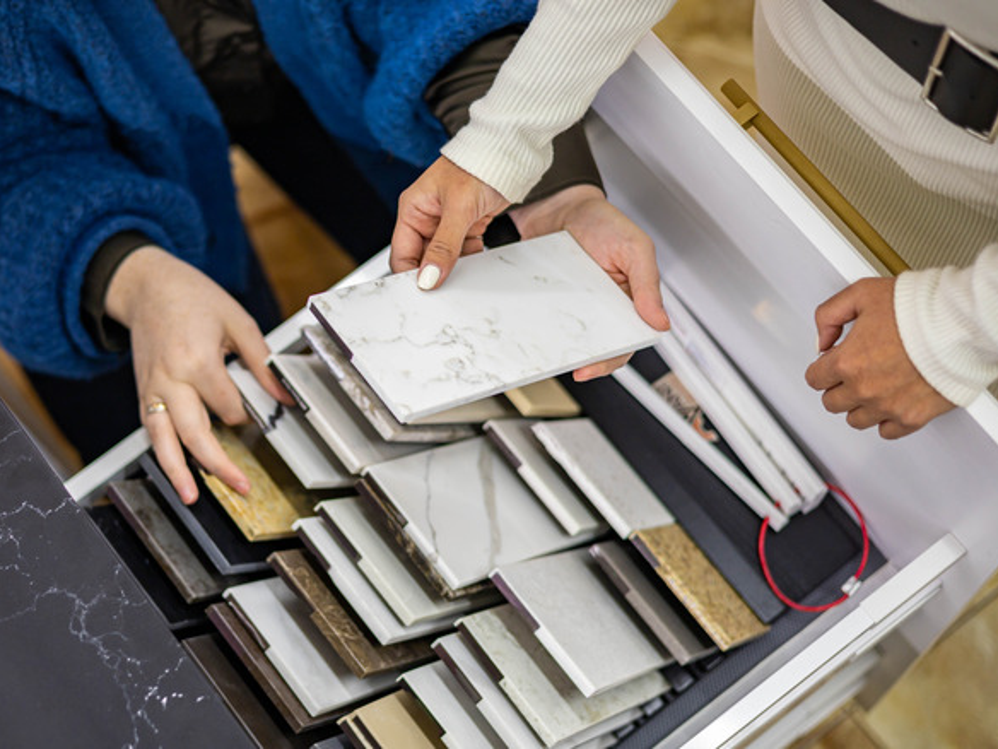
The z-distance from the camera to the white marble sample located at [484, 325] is 940 millimetres.
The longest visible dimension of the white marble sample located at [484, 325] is 161 millimetres.
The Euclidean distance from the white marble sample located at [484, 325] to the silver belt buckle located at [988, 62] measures 296 millimetres.
